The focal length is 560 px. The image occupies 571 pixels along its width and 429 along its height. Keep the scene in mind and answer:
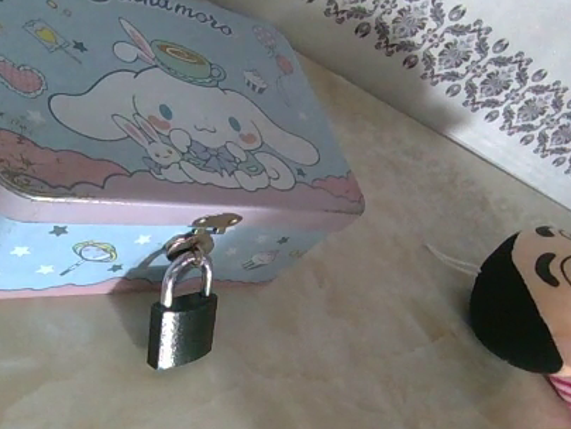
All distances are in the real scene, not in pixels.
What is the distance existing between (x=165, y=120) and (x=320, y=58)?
1.081ft

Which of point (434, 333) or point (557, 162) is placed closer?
point (434, 333)

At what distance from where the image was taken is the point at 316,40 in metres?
0.51

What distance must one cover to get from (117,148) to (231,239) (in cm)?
6.9

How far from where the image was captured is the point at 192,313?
23.1cm

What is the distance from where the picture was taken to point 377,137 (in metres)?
0.50

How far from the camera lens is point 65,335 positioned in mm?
220

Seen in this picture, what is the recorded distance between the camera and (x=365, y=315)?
0.35 metres

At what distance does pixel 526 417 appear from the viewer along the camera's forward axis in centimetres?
39.2

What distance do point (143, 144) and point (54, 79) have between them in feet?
0.12

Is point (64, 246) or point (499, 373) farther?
point (499, 373)

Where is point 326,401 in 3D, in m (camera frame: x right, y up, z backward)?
(0.021, -0.098, -0.286)

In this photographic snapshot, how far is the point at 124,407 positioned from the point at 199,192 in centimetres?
9.4

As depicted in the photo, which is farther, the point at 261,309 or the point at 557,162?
the point at 557,162

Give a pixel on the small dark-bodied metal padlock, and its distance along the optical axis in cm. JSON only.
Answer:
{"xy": [182, 328], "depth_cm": 23.0}

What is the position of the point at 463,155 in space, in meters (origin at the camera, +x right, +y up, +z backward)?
(0.184, 0.060, -0.596)

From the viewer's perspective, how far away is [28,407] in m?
0.20

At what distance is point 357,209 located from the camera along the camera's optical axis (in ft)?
0.88
